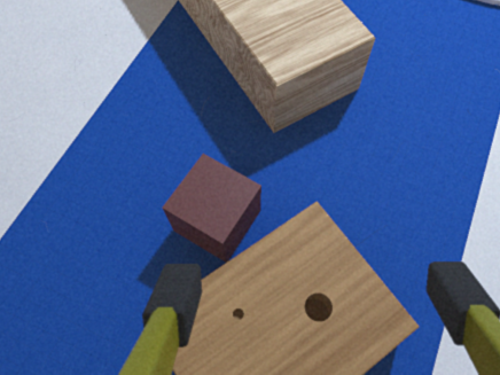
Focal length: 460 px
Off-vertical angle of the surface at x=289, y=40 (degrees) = 90
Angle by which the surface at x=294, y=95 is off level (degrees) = 90
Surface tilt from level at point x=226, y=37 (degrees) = 90
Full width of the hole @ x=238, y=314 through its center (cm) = 0.5
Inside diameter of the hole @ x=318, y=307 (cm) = 1.3
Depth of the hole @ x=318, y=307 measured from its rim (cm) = 1.4
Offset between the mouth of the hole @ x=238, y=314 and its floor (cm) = 0.4
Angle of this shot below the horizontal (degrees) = 66
